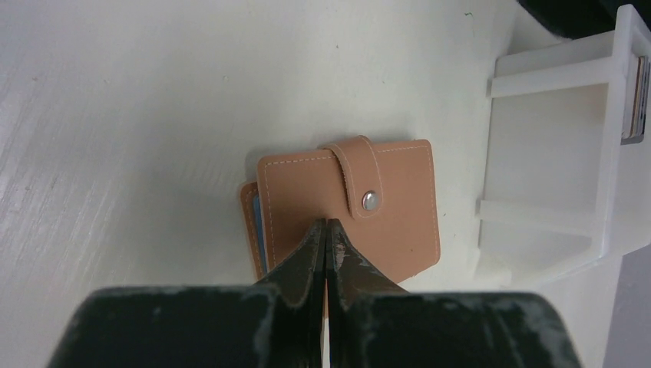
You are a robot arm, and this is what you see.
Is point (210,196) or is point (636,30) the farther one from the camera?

point (636,30)

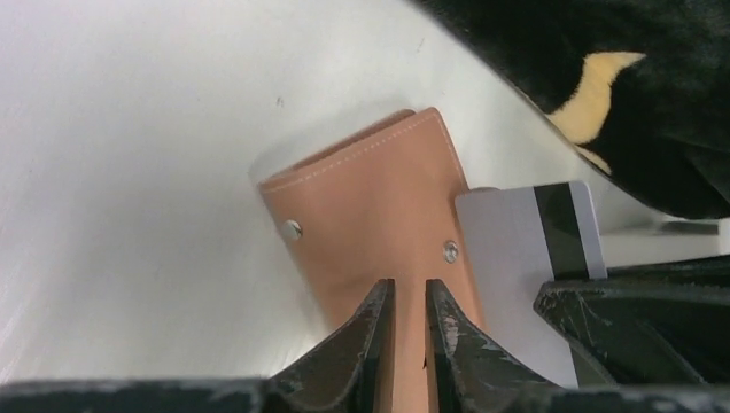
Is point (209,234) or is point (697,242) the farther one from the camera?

point (697,242)

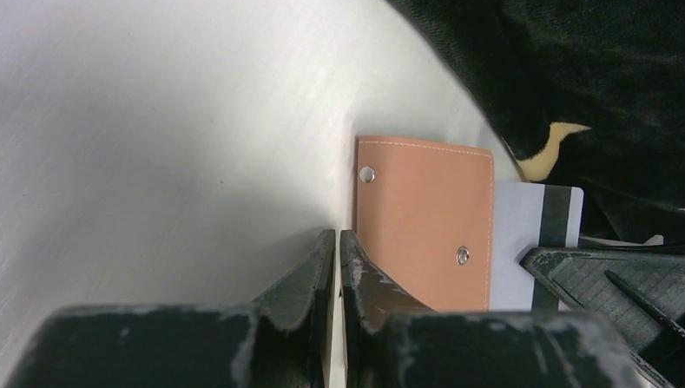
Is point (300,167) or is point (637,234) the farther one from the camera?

point (637,234)

